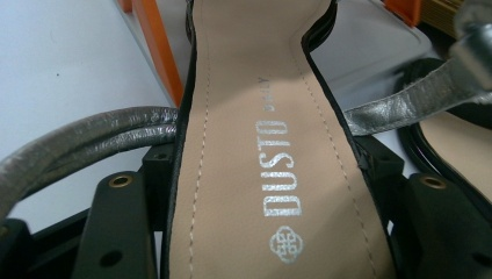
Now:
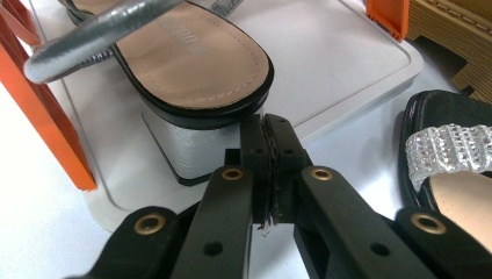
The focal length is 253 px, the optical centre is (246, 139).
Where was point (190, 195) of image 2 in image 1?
hidden
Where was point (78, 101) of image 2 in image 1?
hidden
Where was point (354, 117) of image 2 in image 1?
[373, 79]
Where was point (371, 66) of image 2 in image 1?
[388, 44]
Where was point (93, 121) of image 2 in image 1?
hidden
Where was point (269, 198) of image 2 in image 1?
hidden
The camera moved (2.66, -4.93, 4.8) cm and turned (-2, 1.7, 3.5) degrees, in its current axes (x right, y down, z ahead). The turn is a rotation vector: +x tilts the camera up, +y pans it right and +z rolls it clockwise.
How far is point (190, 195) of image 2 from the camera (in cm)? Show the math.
In image 1: hidden, so can't triangulate
Depth ≈ 10.7 cm
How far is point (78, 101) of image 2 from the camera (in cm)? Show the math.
In image 1: hidden, so can't triangulate
Depth ≈ 14.1 cm
